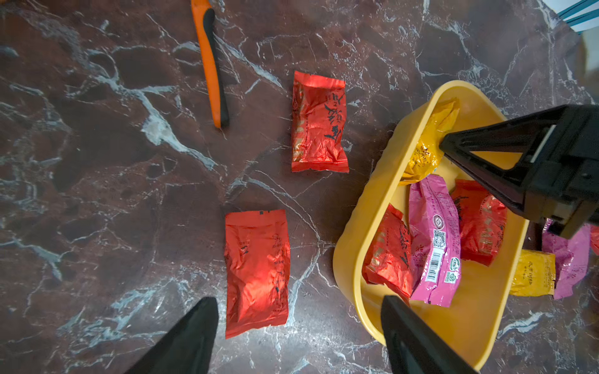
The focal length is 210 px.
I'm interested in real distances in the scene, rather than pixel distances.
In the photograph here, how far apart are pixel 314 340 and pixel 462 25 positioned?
44.9 cm

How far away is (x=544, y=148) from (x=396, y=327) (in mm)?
163

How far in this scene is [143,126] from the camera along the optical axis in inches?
7.12

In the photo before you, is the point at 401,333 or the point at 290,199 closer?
the point at 401,333

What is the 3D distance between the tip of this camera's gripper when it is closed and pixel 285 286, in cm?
9.4

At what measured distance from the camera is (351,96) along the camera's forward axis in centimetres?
24.6

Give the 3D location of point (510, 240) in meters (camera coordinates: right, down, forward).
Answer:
(0.224, 0.054, 0.221)

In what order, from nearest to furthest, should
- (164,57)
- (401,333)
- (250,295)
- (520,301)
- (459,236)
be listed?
(401,333) → (250,295) → (164,57) → (459,236) → (520,301)

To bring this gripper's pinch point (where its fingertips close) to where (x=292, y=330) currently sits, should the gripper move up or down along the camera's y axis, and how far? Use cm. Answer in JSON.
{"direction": "down", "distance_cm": 8.2}

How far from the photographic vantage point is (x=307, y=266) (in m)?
0.21

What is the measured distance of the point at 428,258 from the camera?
210 mm

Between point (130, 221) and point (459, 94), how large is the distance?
0.33 meters

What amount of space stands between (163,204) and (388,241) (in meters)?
0.21

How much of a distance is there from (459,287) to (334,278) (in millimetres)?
143

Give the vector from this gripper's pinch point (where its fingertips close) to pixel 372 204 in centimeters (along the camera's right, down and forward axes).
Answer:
(6.5, -3.5, 9.0)

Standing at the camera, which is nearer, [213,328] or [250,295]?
[213,328]

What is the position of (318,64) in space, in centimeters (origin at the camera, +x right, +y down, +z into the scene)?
(2.2, -12.8, 23.6)

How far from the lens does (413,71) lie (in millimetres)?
278

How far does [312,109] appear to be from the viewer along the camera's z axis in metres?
0.20

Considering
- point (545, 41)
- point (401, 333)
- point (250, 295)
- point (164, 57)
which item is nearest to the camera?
point (401, 333)

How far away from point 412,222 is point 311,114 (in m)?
0.16

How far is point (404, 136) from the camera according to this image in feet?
0.68

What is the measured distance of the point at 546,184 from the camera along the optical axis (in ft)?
0.44

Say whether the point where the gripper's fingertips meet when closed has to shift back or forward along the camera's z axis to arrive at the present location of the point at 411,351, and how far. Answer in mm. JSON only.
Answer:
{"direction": "back", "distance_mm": 24}

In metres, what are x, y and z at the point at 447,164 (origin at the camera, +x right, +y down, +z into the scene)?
(0.197, -0.027, 0.277)

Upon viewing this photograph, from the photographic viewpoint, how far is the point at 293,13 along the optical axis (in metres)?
0.23

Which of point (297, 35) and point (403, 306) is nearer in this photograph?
point (403, 306)
